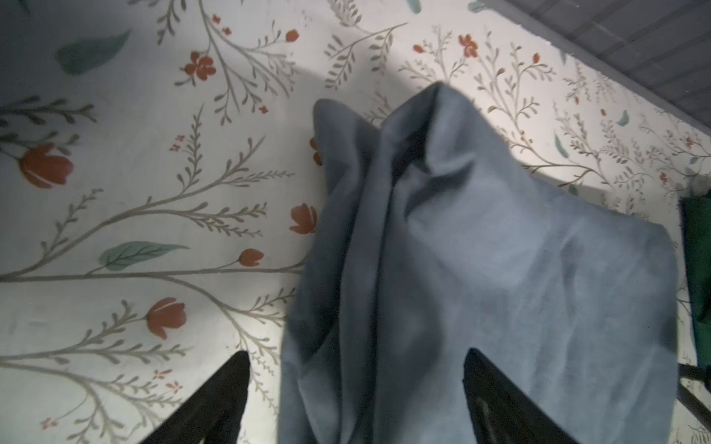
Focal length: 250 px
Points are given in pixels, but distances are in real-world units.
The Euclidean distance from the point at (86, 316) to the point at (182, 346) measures 4 centimetres.
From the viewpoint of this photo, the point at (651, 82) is 32 centimetres away.
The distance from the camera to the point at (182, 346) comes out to 11 centimetres.
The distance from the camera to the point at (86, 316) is 10 centimetres.
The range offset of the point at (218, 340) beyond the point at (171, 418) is 5 centimetres.
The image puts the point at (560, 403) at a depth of 15 centimetres.
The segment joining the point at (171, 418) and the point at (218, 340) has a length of 6 centimetres.
